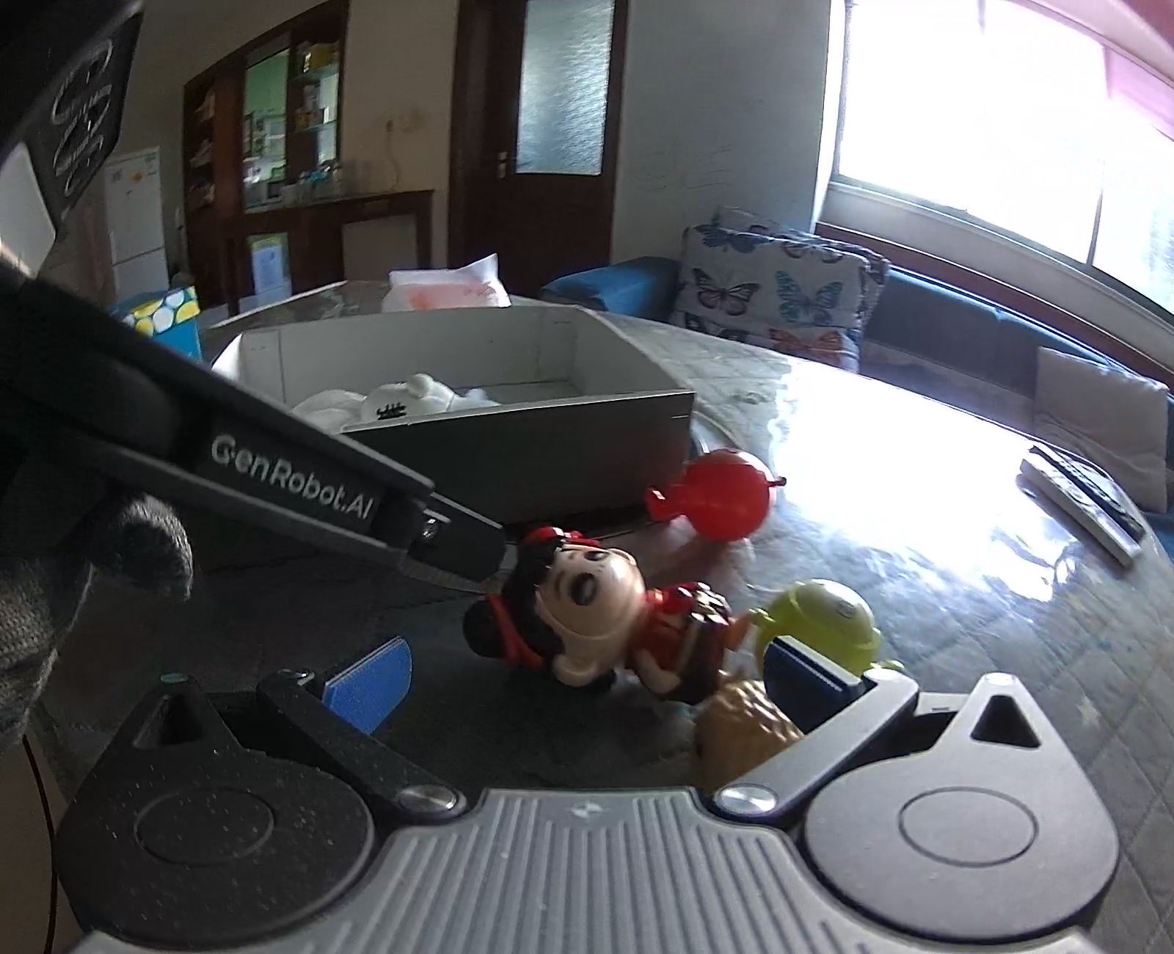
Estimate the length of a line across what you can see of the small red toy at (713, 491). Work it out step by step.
True span ~ 4.4 cm
Opposite edges: (700, 533), (728, 449)
Span in the image = sqrt((728 - 700)**2 + (533 - 449)**2) = 89 px
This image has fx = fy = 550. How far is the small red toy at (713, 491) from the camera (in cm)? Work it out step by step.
Distance from the camera = focal length * true span / span in the image = 550 * 4.4 / 89 = 27.2 cm
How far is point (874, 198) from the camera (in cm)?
186.7
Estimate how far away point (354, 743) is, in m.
0.067
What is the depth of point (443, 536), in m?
0.140
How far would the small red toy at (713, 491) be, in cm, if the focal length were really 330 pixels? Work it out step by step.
Distance from the camera = focal length * true span / span in the image = 330 * 4.4 / 89 = 16.3 cm
